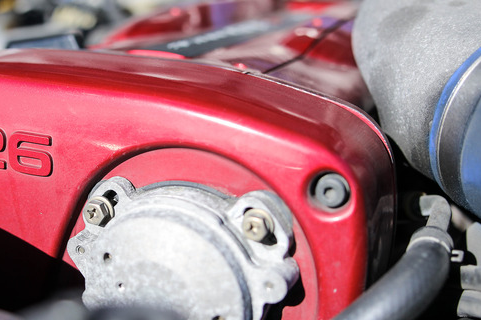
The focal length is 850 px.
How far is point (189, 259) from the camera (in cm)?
43.9
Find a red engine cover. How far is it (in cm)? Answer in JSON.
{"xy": [142, 138], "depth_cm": 47.5}
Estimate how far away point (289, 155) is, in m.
0.440
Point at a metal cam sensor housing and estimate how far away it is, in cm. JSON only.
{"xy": [188, 259], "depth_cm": 43.9}
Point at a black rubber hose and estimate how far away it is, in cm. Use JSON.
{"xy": [387, 299], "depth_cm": 42.4}
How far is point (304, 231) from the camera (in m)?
0.453
